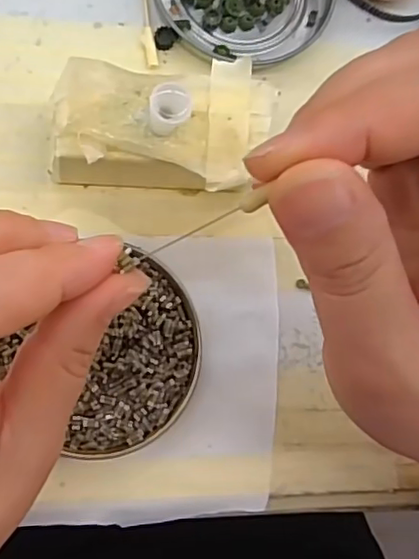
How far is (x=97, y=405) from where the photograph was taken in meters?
0.22

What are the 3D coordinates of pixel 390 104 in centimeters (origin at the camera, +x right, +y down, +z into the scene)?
(3.4, -3.4, 11.8)

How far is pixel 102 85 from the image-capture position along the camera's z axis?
20.5 centimetres

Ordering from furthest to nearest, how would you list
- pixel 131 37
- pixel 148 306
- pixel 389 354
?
pixel 131 37 > pixel 148 306 > pixel 389 354

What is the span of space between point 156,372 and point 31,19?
0.15 m

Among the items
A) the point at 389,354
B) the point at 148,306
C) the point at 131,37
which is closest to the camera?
the point at 389,354

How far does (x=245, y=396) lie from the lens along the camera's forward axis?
23.4 centimetres

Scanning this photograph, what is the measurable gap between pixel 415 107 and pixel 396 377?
0.06m

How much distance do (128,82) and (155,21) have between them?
0.188 ft

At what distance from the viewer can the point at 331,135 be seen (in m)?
0.12

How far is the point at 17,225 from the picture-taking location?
13.8 centimetres

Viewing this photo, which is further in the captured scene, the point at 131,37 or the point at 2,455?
the point at 131,37

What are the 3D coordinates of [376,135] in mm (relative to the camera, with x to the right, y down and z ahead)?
(31, -28, 119)

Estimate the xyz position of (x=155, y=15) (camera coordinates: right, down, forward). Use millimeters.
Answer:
(-24, -113, 249)

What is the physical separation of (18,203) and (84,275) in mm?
105

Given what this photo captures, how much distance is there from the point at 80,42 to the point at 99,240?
13.6 cm

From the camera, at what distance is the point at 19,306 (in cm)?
12.6

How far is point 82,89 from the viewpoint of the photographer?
0.660 feet

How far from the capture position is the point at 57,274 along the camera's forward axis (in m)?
0.13

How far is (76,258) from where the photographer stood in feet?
0.45

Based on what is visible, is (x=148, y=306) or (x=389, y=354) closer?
(x=389, y=354)
